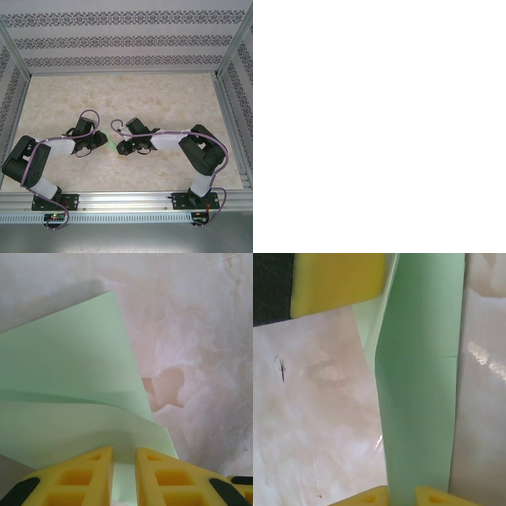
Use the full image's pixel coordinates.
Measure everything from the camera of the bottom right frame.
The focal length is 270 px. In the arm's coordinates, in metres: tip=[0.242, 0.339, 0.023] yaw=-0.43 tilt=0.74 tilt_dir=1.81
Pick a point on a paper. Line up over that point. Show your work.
Paper: at (418, 387)
Going straight down, the gripper lands at: (406, 496)
Offset right in the image: about 0.003 m
Offset up in the image: about 0.040 m
Image right, in the arm's axes = (cos(yaw), sin(yaw)) = (cos(-0.43), sin(-0.43)) = (0.909, -0.417)
Image up, in the arm's axes = (-sin(yaw), cos(yaw)) = (0.417, 0.909)
Move = offset right * image right + offset up * image up = 0.003 * (0.909, -0.417) + 0.040 * (0.417, 0.909) = (0.019, 0.035) m
Goal = tip + move = (0.242, 0.339) + (0.019, 0.035) = (0.261, 0.374) m
Distance to move = sqrt(0.019^2 + 0.035^2) = 0.040 m
Already lined up (within 0.02 m)? 0.040 >= 0.02, so no
